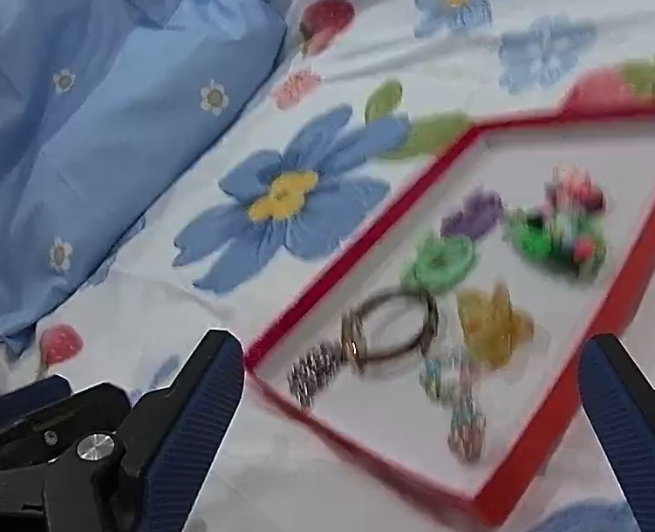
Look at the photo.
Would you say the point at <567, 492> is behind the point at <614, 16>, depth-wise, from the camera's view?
No
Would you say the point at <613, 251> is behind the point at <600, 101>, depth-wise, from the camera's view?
No
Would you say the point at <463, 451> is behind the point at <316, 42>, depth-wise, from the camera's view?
No
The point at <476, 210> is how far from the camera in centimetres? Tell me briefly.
Close to 37.4 centimeters.
